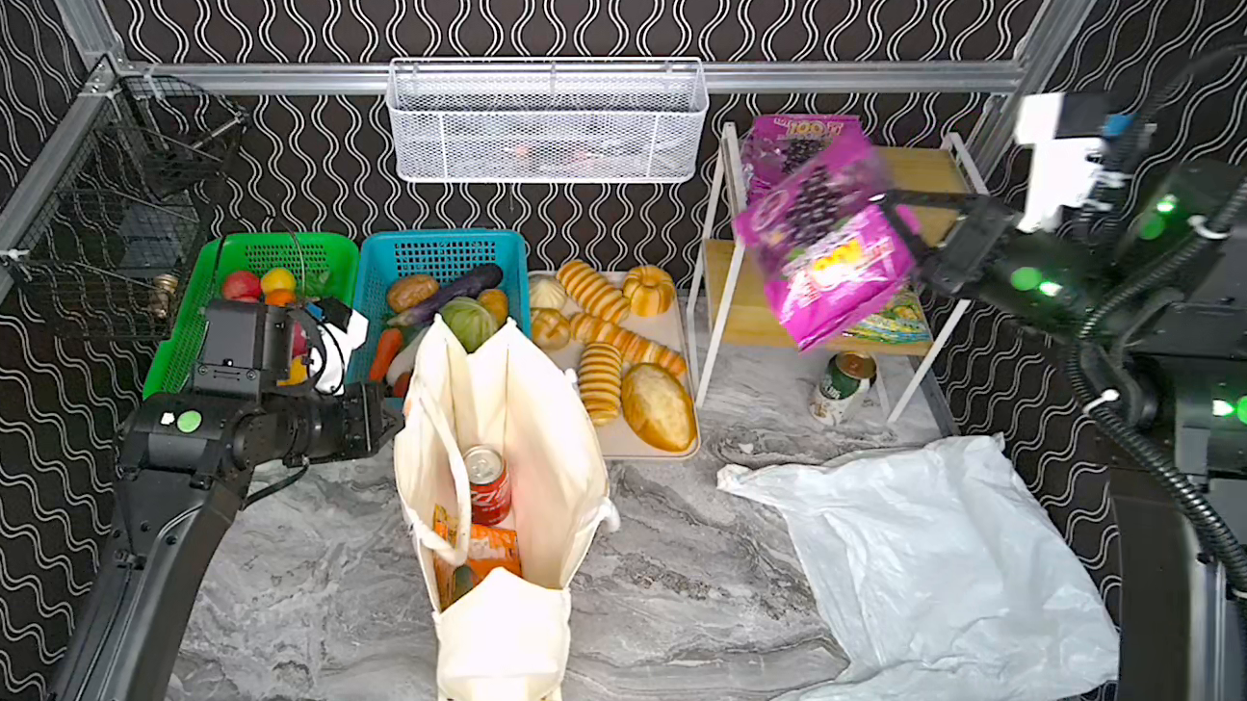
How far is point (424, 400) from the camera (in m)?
0.74
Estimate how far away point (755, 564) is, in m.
0.93
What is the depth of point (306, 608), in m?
0.89
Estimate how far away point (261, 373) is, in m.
0.53
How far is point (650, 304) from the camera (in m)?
1.18
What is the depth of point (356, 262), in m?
1.15
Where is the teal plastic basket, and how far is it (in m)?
(384, 256), 1.173 m
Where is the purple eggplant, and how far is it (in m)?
(485, 276), 1.175 m
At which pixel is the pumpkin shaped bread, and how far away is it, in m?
(649, 290), 1.174 m
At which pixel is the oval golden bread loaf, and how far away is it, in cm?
(656, 402), 102.2 cm
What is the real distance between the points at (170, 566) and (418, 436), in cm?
34.0
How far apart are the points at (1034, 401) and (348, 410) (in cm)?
87.6
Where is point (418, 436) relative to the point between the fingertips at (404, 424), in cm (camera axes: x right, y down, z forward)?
0.9, 1.6, 3.5
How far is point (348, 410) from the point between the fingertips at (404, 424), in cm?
10.2
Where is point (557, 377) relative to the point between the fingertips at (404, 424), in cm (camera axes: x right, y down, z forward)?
15.5, -4.6, 4.7
